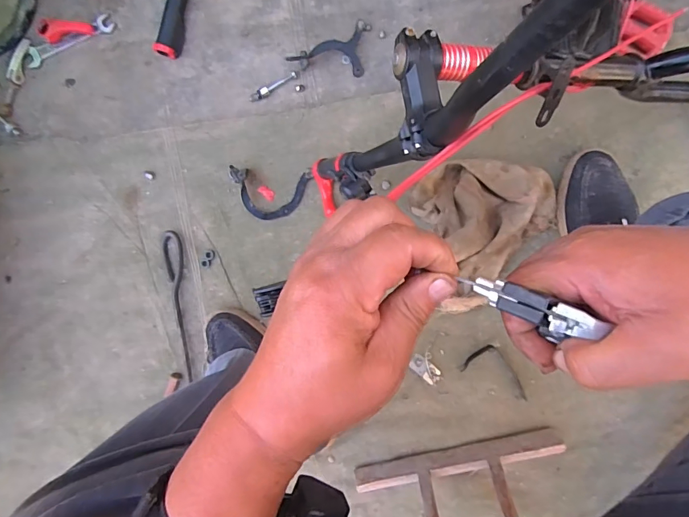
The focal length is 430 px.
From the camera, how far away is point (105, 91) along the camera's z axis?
0.664 meters

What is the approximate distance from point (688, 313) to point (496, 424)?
0.573 metres

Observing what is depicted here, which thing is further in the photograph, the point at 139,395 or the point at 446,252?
the point at 139,395

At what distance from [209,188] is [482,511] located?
0.668 m

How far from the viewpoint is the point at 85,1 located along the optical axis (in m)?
0.656

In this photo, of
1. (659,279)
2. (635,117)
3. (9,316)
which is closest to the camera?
(659,279)

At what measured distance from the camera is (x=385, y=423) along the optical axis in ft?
2.289

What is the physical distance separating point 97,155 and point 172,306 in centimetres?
26.4

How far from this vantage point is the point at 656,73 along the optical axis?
46.2 centimetres

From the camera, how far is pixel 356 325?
7.86 inches

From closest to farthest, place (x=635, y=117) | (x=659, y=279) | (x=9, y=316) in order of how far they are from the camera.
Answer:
(x=659, y=279) → (x=635, y=117) → (x=9, y=316)

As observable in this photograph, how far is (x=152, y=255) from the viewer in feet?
2.326

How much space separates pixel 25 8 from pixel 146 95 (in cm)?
21.6

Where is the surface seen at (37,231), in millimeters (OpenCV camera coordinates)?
(-492, -44, 700)

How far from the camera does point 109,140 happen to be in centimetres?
67.6

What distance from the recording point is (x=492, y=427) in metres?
0.688

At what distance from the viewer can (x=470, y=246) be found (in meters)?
0.616

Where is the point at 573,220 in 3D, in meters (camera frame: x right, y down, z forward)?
(0.328, -0.054, 0.617)

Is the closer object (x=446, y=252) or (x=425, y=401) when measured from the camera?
(x=446, y=252)

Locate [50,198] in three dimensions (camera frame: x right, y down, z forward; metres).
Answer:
(-0.462, -0.095, 0.687)

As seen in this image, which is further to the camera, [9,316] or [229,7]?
[9,316]

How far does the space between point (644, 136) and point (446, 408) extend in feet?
1.651

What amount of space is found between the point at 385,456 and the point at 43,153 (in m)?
0.722
